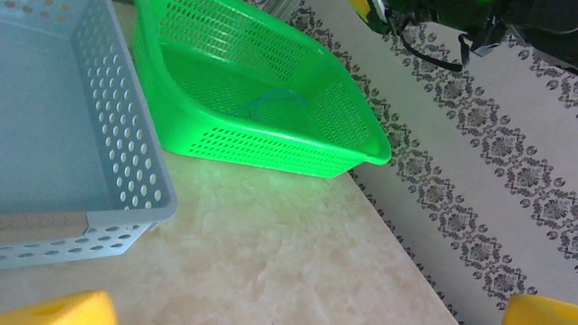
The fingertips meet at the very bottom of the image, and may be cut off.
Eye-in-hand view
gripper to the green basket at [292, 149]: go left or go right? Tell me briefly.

Left, that's it.

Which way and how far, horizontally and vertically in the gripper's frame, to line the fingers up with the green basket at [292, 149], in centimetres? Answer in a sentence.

You'd move 1.9 cm left and 10.8 cm down.

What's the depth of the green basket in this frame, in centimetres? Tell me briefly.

Approximately 46.5 cm.

